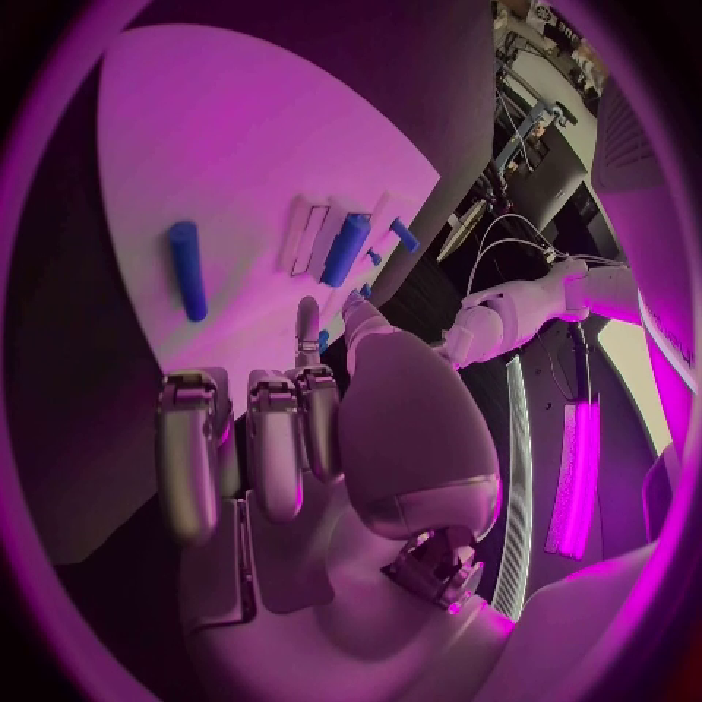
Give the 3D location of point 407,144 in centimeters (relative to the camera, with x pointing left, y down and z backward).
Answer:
(-6.1, -16.6, -15.3)

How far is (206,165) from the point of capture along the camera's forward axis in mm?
60

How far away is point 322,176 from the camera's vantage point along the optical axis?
0.119 metres

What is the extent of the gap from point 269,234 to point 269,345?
0.462 ft

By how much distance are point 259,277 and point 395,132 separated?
15.6 cm

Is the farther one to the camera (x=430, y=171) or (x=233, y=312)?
(x=430, y=171)

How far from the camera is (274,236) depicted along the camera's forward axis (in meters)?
0.127

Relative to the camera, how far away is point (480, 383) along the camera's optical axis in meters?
1.731

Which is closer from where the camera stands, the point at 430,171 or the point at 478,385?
the point at 430,171

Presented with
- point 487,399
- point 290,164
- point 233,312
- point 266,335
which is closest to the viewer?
point 290,164

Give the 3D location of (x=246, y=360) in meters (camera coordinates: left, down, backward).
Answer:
(0.120, 0.011, -0.217)

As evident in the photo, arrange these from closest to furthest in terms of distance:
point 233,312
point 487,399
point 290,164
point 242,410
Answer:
point 290,164 → point 233,312 → point 242,410 → point 487,399

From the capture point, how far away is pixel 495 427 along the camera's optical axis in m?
1.599

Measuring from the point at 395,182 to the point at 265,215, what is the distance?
158mm

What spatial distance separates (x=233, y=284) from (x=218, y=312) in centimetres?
2.2

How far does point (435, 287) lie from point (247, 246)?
2178mm

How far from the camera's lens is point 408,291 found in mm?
1658

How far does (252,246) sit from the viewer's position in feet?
0.386

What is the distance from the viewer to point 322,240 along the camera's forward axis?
5.99 inches

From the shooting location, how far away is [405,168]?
0.183 metres

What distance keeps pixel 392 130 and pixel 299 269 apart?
12.9 cm

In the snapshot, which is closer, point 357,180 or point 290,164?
point 290,164

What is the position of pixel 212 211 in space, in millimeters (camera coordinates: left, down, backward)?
(69, -57, -78)
